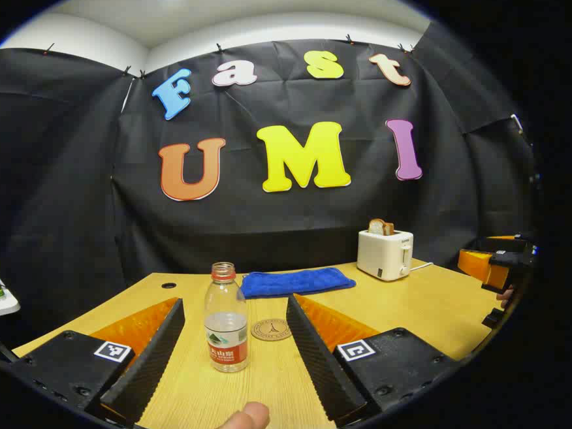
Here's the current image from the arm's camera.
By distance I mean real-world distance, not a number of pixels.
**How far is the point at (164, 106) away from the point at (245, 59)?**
Approximately 20.7 inches.

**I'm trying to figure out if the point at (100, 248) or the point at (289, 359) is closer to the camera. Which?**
The point at (289, 359).

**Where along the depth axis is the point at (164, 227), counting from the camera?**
Approximately 28.6 inches.

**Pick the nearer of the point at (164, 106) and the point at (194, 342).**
The point at (194, 342).

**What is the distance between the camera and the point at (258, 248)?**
Approximately 29.5 inches.

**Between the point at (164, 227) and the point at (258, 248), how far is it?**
Approximately 15.3 inches.

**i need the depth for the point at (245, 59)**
Approximately 31.7 inches.

